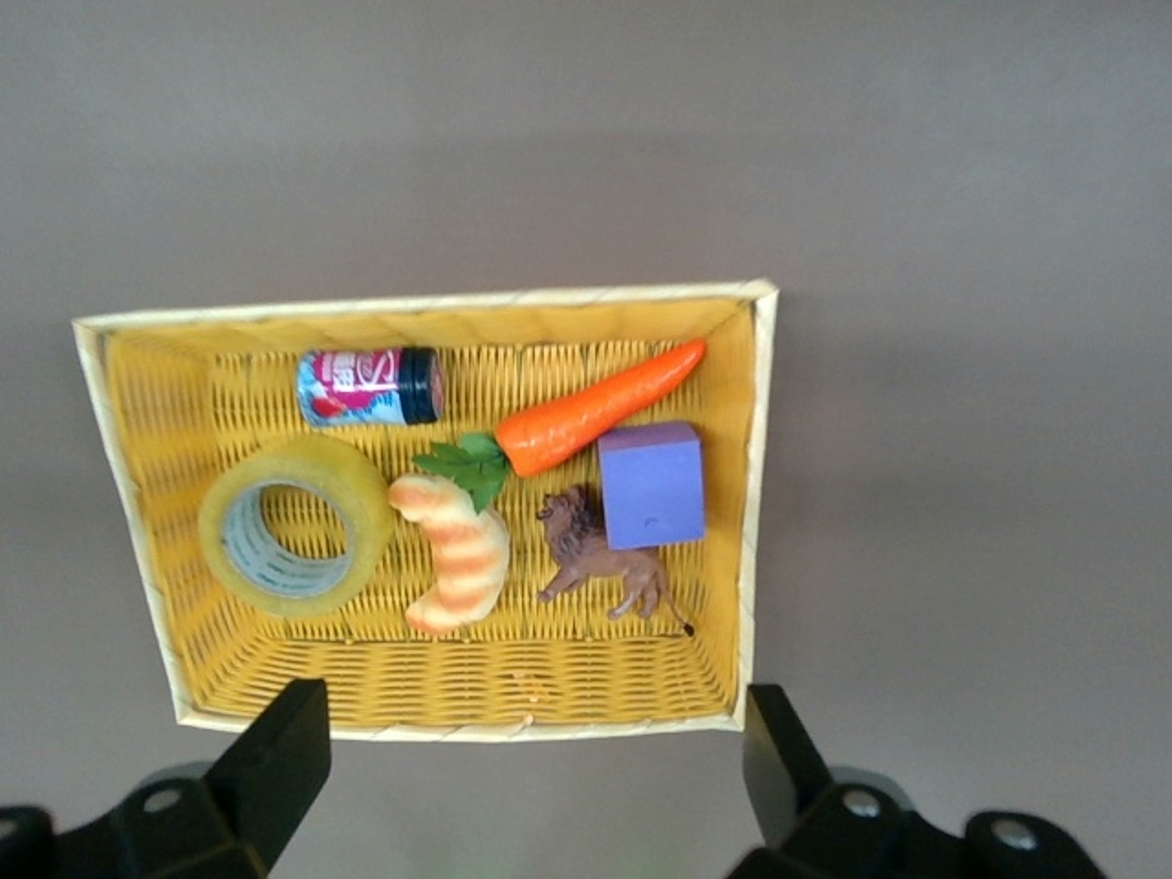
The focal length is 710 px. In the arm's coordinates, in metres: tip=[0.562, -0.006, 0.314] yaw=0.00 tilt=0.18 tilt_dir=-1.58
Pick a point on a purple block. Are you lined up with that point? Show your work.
Purple block: at (652, 475)
Where the gripper would land: (568, 404)
Error right in the picture: about 0.050 m
Error up in the picture: about -0.036 m
Picture right, in the arm's axes = (cos(yaw), sin(yaw)) = (cos(0.00), sin(0.00)) = (1.000, 0.000)
Picture up, in the arm's axes = (-sin(yaw), cos(yaw)) = (0.000, 1.000)
Move = error right * picture right + error up * picture up = 0.050 * (1.000, 0.000) + (-0.036) * (0.000, 1.000) = (0.050, -0.036) m
Target = tip + move = (0.562, -0.006) + (0.050, -0.036) = (0.612, -0.042) m
Length of the move = sqrt(0.050^2 + (-0.036)^2) = 0.062 m
Lined up (within 0.02 m)? 0.062 >= 0.02, so no
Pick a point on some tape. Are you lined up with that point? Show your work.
Tape: at (279, 581)
Where the gripper would land: (568, 404)
Error right in the picture: about -0.193 m
Error up in the picture: about -0.115 m
Picture right, in the arm's axes = (cos(yaw), sin(yaw)) = (cos(0.00), sin(0.00)) = (1.000, 0.000)
Picture up, in the arm's axes = (-sin(yaw), cos(yaw)) = (0.000, 1.000)
Move = error right * picture right + error up * picture up = -0.193 * (1.000, 0.000) + (-0.115) * (0.000, 1.000) = (-0.193, -0.115) m
Target = tip + move = (0.562, -0.006) + (-0.193, -0.115) = (0.369, -0.121) m
Length of the move = sqrt((-0.193)^2 + (-0.115)^2) = 0.225 m
Lined up (within 0.02 m)? 0.225 >= 0.02, so no
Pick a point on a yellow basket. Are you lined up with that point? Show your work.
Yellow basket: at (193, 394)
Where the gripper would land: (568, 404)
Error right in the picture: about -0.242 m
Error up in the picture: about 0.006 m
Picture right, in the arm's axes = (cos(yaw), sin(yaw)) = (cos(0.00), sin(0.00)) = (1.000, 0.000)
Picture up, in the arm's axes = (-sin(yaw), cos(yaw)) = (0.000, 1.000)
Move = error right * picture right + error up * picture up = -0.242 * (1.000, 0.000) + 0.006 * (0.000, 1.000) = (-0.242, 0.006) m
Target = tip + move = (0.562, -0.006) + (-0.242, 0.006) = (0.320, 0.000) m
Length of the move = sqrt((-0.242)^2 + 0.006^2) = 0.242 m
Lined up (within 0.02 m)? 0.242 >= 0.02, so no
